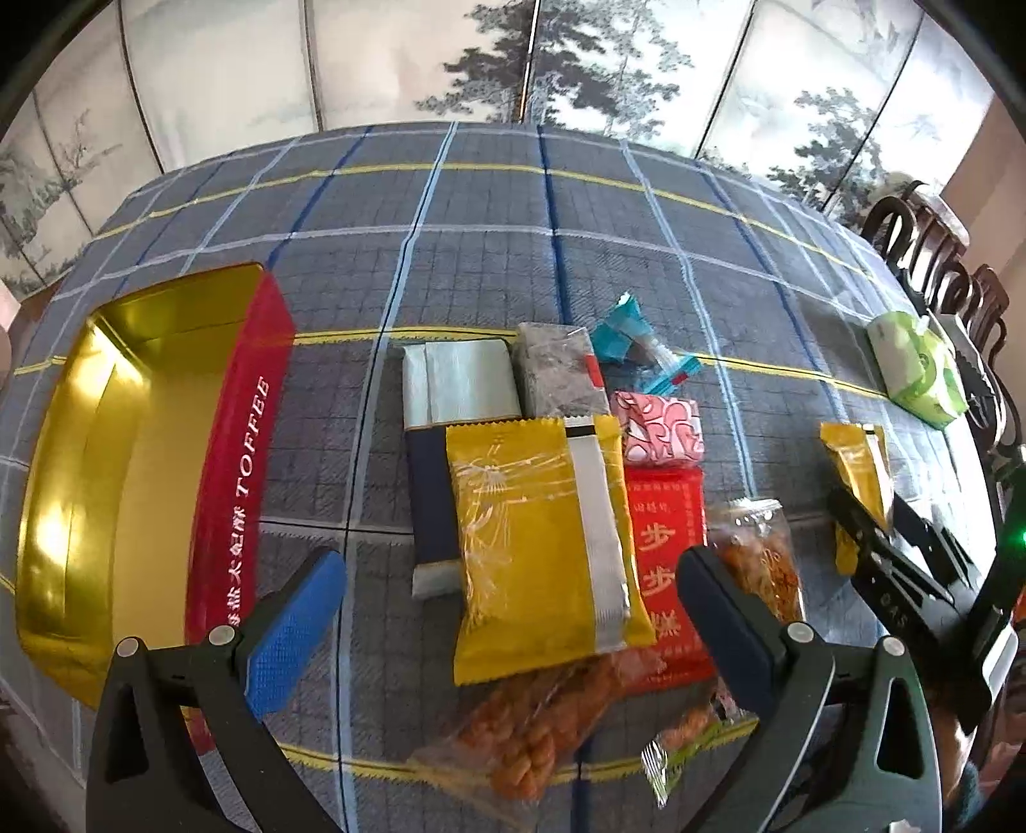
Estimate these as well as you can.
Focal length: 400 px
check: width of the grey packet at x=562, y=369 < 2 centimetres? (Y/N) N.
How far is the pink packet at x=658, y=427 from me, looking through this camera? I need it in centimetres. 17.3 centimetres.
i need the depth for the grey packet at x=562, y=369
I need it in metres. 0.179 metres.
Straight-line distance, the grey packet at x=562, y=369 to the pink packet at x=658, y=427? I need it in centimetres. 5.2 centimetres.
